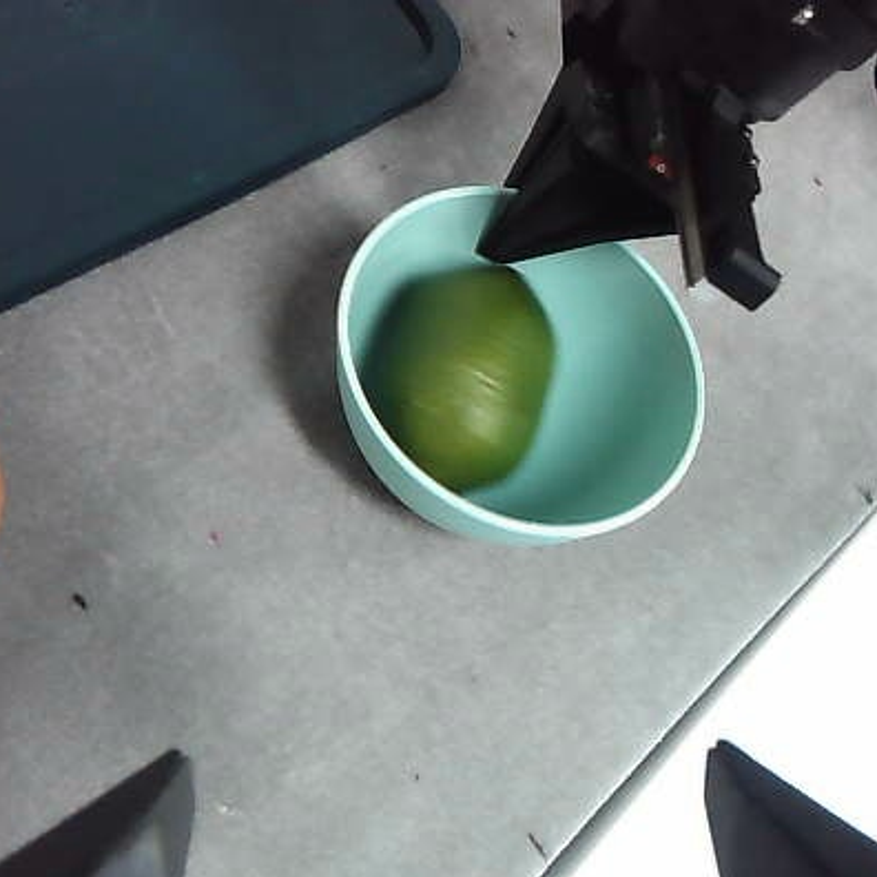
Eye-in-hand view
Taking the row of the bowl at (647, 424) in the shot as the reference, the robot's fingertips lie below it.
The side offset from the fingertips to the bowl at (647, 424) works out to 6.3 cm right.
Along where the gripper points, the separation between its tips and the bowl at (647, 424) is 21.6 cm.
